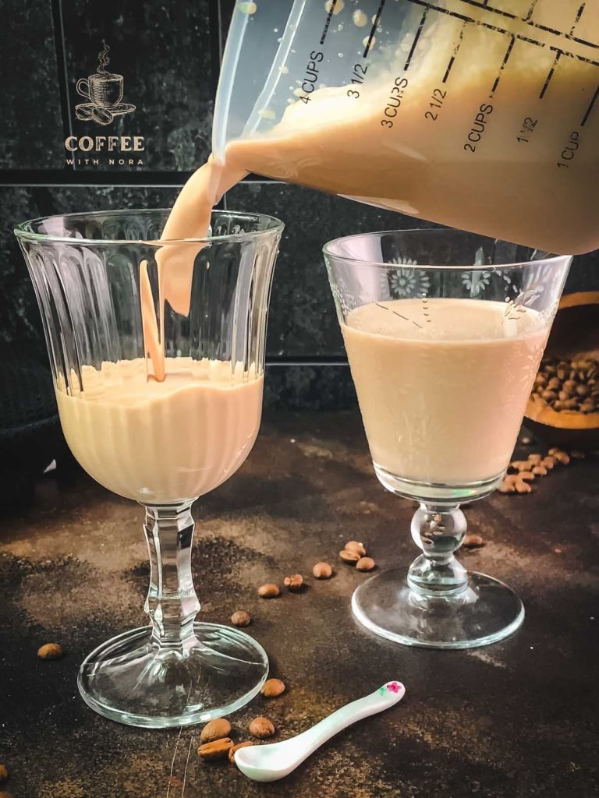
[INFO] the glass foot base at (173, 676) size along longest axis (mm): 62
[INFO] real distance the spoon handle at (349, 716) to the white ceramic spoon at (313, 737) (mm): 14
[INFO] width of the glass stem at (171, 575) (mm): 13
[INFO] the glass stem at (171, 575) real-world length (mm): 48
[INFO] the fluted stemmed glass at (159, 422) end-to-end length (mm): 165
